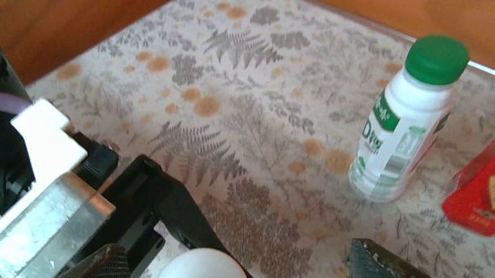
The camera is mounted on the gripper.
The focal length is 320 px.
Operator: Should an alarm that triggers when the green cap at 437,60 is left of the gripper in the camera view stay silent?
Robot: Yes
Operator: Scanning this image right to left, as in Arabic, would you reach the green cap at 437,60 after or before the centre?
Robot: Before
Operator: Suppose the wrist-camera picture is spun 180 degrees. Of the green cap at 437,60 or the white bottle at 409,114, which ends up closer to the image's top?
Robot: The white bottle
